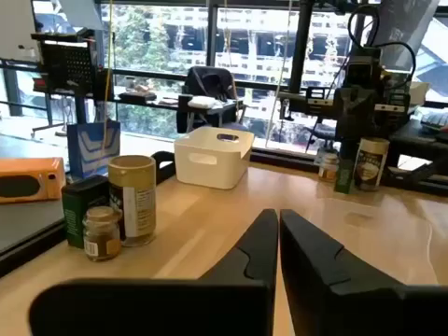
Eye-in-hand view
What is the true length of the small spice jar at pixel column 101, row 232, not its size in pixels?
~0.064 m.
